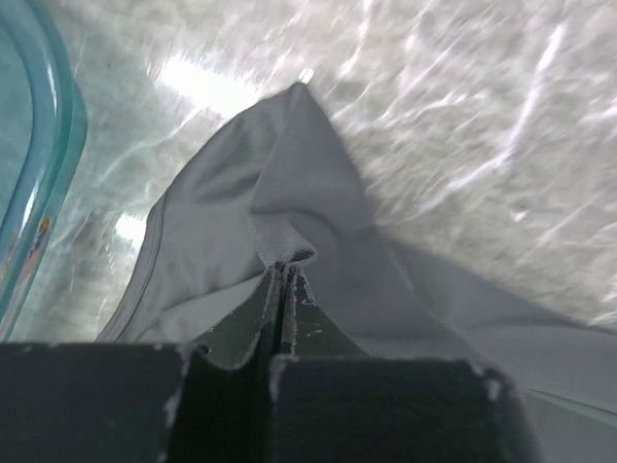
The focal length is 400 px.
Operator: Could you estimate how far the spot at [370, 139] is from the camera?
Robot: Looks like 27.2 cm.
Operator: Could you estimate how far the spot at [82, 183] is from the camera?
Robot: Looks like 27.1 cm.
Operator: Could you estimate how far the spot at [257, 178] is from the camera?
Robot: Looks like 26.7 cm.
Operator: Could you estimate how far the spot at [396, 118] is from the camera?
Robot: Looks like 27.1 cm.
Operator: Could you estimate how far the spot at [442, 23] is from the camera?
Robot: Looks like 26.1 cm.
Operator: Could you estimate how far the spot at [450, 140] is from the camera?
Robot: Looks like 27.4 cm.
